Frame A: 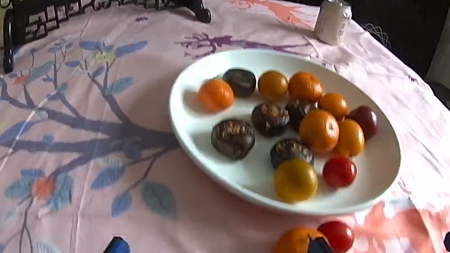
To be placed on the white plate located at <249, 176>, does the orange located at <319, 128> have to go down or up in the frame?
down
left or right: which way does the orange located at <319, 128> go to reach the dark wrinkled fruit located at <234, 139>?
left
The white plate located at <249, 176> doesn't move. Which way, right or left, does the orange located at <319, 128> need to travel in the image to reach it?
left
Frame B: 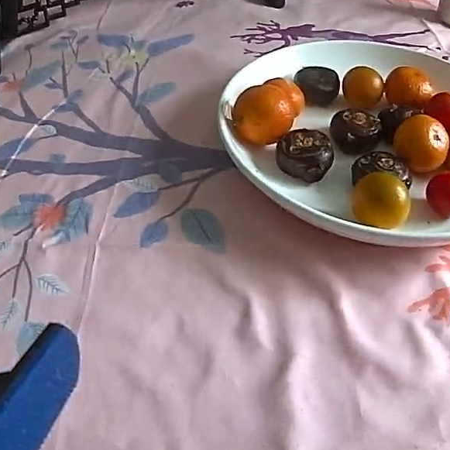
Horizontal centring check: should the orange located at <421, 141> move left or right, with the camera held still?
left
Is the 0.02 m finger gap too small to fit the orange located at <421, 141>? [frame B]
yes
